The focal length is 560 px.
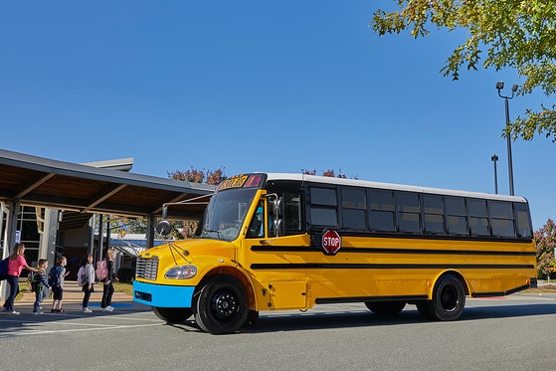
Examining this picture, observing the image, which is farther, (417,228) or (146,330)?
(417,228)

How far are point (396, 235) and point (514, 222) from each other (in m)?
4.28

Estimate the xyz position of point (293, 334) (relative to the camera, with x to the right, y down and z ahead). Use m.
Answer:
(0.29, 2.72, 10.16)

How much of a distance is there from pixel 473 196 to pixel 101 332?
30.3 feet

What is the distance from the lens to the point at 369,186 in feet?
39.6

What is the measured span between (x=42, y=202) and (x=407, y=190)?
12005mm

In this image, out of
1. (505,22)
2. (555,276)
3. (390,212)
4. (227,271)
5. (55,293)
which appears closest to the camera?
(505,22)

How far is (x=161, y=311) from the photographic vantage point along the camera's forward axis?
11.3 m

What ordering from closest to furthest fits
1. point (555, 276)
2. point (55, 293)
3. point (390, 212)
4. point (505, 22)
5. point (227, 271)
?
point (505, 22) < point (227, 271) < point (390, 212) < point (55, 293) < point (555, 276)

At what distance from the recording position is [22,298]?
61.7ft

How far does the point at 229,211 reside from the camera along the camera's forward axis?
10.9 metres

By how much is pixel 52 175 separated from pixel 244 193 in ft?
25.4

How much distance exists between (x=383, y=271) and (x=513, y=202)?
498 centimetres

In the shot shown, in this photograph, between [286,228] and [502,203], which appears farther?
[502,203]

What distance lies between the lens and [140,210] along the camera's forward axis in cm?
2160

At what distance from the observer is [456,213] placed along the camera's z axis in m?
13.4

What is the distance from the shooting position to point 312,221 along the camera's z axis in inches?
438

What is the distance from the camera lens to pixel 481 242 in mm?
13776

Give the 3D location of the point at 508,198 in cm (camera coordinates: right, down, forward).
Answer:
(605, 34, 1465)

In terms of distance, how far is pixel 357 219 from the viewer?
1178cm

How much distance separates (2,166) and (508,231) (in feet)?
44.3

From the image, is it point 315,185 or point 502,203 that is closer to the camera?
point 315,185

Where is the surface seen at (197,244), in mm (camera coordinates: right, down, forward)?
(-1472, 1073, 10179)
